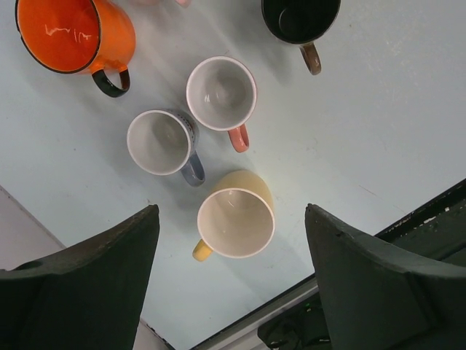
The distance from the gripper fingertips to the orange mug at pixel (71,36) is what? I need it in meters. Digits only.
0.327
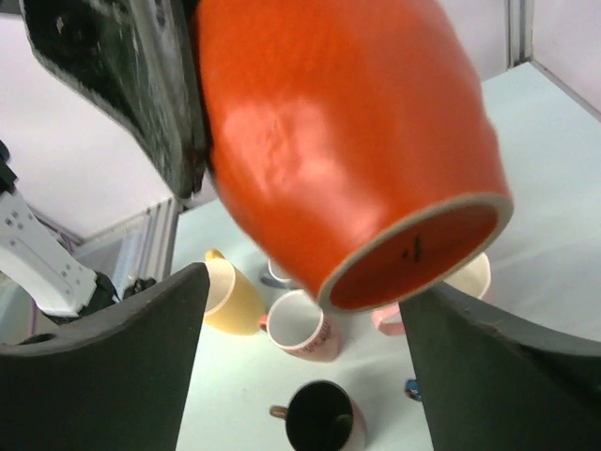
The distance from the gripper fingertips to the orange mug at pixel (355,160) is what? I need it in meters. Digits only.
0.100
